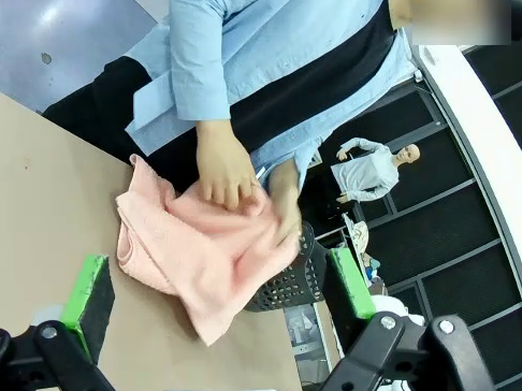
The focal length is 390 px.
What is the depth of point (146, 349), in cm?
58.6
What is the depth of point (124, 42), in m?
2.826
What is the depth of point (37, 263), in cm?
47.8
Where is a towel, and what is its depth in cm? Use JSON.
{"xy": [185, 255], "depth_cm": 68.2}
